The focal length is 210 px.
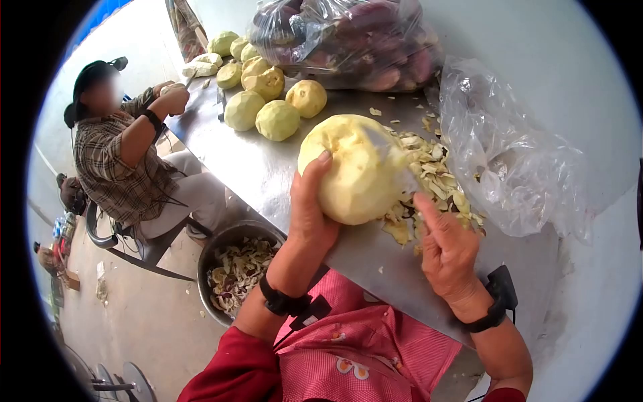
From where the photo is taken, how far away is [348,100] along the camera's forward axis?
18.94 inches

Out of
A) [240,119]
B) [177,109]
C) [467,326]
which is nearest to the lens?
[467,326]

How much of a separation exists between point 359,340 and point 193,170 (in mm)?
1100

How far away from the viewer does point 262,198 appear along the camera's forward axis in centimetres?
32.8

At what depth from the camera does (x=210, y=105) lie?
1.597ft

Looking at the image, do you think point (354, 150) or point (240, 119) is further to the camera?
point (240, 119)

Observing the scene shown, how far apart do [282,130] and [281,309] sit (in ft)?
0.984

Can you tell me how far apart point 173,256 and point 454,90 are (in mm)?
1666

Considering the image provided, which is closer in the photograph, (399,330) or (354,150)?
(354,150)

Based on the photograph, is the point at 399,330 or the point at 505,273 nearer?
the point at 505,273

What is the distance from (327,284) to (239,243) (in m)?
0.819

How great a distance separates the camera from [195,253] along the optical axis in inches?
42.58

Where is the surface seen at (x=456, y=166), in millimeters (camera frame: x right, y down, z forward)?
(201, -66, 314)

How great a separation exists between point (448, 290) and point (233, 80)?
71.5 centimetres

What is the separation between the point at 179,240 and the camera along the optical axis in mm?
1120

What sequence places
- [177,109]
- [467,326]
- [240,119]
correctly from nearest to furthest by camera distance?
[467,326], [240,119], [177,109]

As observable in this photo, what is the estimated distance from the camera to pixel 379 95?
0.488 m

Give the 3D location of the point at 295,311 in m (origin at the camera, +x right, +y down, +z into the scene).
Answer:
(-0.065, 0.153, 0.266)

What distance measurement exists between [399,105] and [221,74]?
0.544m

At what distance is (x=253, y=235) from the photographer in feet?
3.532

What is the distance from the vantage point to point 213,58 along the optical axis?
0.591 meters

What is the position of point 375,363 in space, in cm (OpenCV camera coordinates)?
(7.0, 32.0, 32.3)

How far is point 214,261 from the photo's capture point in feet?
3.029
